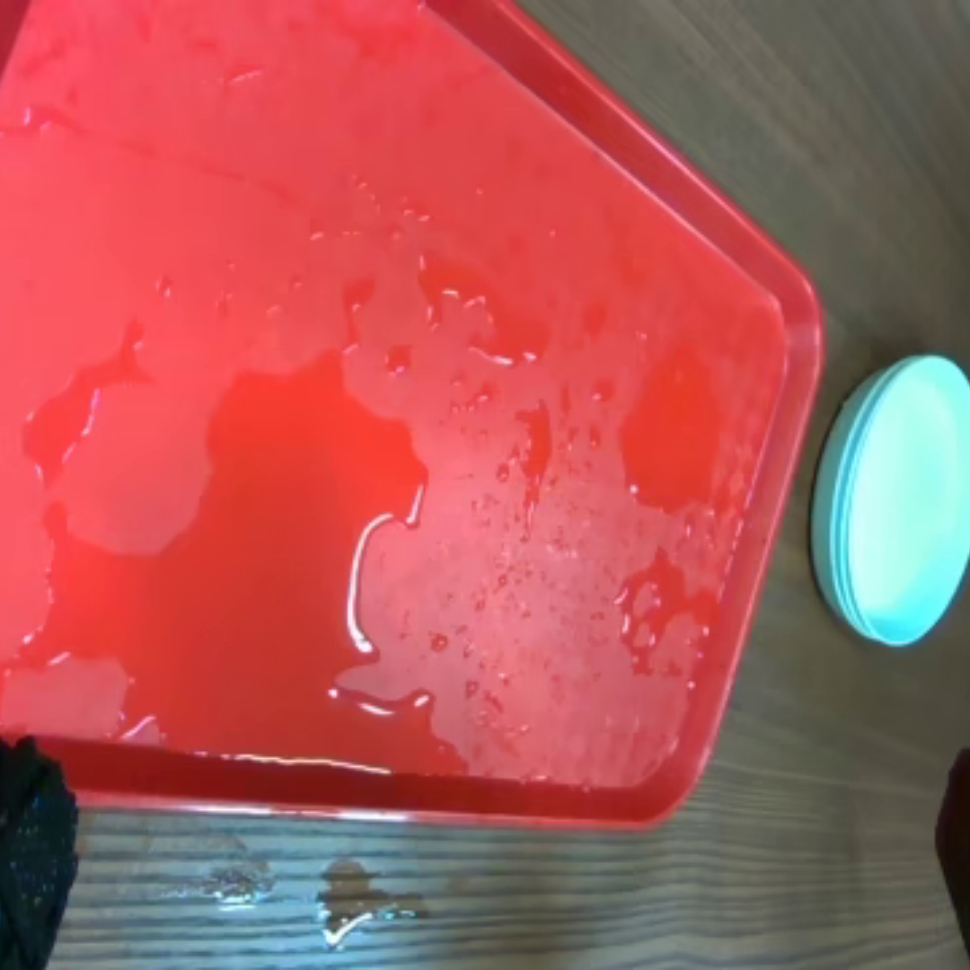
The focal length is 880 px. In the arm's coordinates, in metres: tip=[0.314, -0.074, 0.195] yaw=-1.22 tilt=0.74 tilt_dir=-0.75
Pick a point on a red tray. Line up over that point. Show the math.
Red tray: at (284, 483)
Where the gripper would land: (51, 518)
Offset right in the image ~ 0.073 m
Offset up in the image ~ 0.005 m
Image right, in the arm's axes = (cos(yaw), sin(yaw)) = (cos(-1.22), sin(-1.22)) = (0.344, -0.939)
Image up, in the arm's axes = (-sin(yaw), cos(yaw)) = (0.939, 0.344)
Move = offset right * image right + offset up * image up = 0.073 * (0.344, -0.939) + 0.005 * (0.939, 0.344) = (0.030, -0.067) m
Target = tip + move = (0.314, -0.074) + (0.030, -0.067) = (0.344, -0.141) m
Distance to move = sqrt(0.030**2 + (-0.067)**2) = 0.073 m
Lined up already (within 0.02 m)? 0.073 >= 0.02, so no
